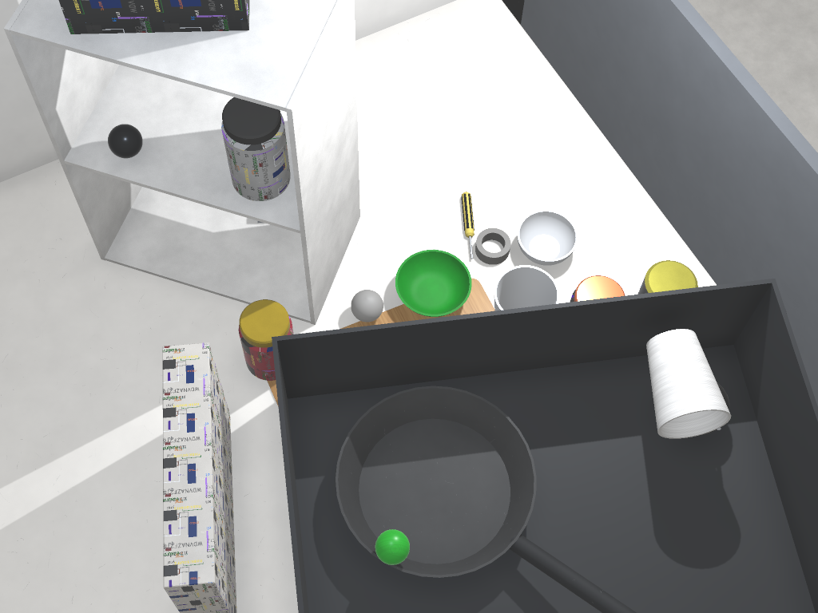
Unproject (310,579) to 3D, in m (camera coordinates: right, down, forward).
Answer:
(-0.116, 0.323, 1.361)

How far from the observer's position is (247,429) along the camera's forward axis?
1.45 meters

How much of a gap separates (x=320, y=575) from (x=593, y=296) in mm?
478

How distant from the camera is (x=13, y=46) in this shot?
3.878 feet

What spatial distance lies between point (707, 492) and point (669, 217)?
0.52 m

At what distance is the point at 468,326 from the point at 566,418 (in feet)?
0.67

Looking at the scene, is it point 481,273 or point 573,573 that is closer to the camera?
point 573,573

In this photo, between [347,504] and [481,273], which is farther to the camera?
[481,273]

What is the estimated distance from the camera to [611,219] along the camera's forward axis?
1.61 m

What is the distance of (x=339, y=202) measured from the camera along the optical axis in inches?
56.94

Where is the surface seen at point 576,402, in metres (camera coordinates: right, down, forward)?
(0.214, 0.123, 1.475)

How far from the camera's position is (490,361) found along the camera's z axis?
1.46m

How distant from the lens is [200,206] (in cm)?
160.1

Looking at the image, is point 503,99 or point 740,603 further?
point 503,99

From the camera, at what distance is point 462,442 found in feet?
4.73

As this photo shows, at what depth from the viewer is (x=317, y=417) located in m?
1.46

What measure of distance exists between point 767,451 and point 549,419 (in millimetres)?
275
